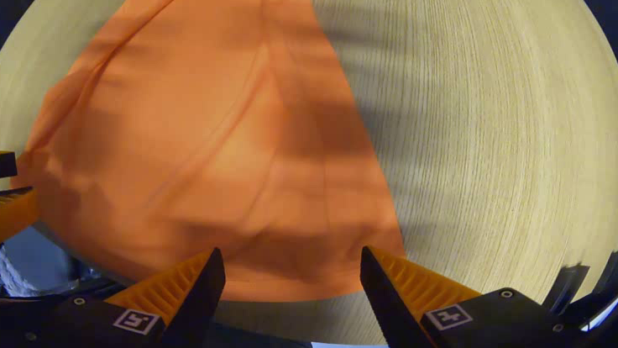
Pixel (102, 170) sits 16.3 centimeters from the camera.
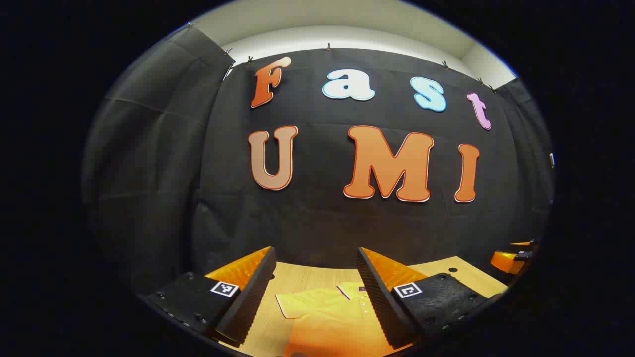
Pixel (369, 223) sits 60.3 centimeters from the camera.
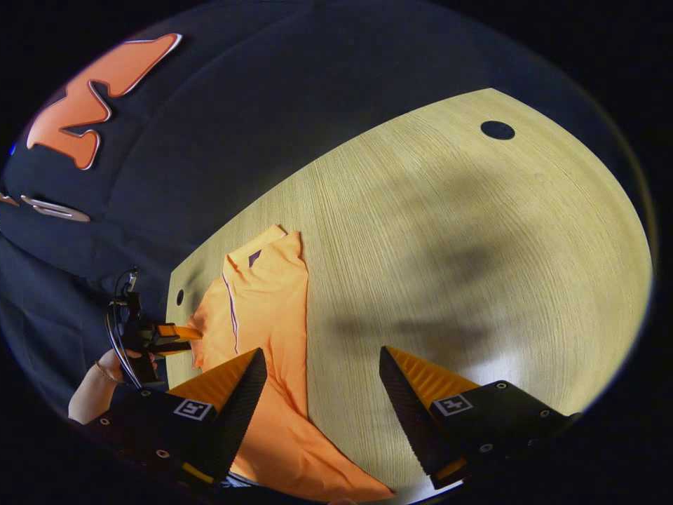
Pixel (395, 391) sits 10.0 centimeters from the camera.
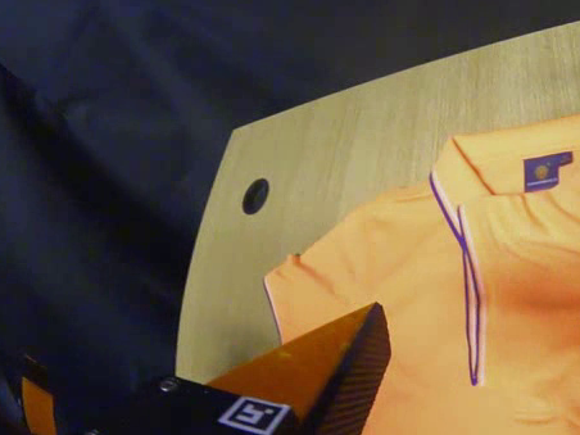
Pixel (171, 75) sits 58.2 centimeters from the camera.
